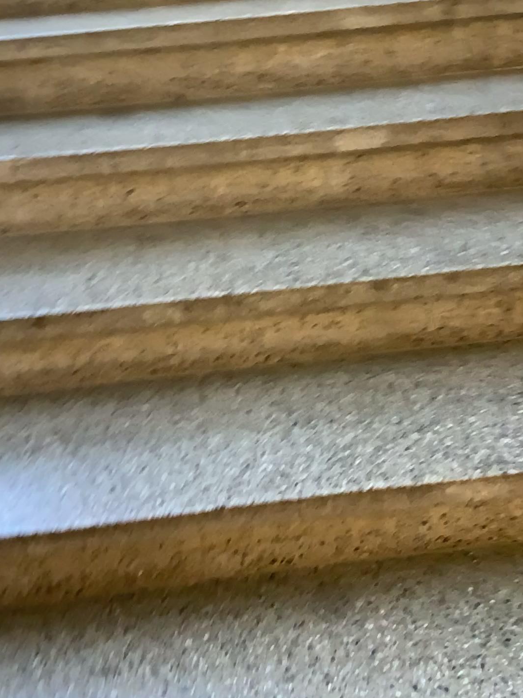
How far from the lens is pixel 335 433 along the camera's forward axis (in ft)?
3.91

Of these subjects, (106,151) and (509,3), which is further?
(509,3)

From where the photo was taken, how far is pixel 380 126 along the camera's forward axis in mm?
1459

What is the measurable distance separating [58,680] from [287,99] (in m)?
1.17

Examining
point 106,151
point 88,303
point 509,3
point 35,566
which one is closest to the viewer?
point 35,566

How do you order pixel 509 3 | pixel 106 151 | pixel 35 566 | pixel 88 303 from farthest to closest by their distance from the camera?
pixel 509 3, pixel 106 151, pixel 88 303, pixel 35 566

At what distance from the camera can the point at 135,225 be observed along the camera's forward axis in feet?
5.09

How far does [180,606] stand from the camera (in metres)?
1.16

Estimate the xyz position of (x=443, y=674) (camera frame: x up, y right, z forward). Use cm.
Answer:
(-41, 23, 102)

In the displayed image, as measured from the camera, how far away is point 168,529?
1.15 metres

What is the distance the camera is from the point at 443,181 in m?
1.52

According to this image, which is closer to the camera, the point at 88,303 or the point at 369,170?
the point at 88,303

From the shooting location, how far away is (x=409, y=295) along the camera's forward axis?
1311mm

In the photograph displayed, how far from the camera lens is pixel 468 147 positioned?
1496 millimetres

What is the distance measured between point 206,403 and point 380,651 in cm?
46

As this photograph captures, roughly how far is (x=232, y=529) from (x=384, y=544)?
9.0 inches

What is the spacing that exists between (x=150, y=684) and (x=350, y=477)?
37cm

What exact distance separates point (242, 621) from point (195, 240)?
68 cm

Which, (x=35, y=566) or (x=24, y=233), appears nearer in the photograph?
(x=35, y=566)

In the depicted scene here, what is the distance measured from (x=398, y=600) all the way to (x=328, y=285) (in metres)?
0.48

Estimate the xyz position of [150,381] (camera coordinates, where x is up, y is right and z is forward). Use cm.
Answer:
(-5, -19, 137)

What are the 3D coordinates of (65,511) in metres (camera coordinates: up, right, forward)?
(-0.22, -0.27, 1.11)

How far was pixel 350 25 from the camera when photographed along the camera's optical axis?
1646 millimetres
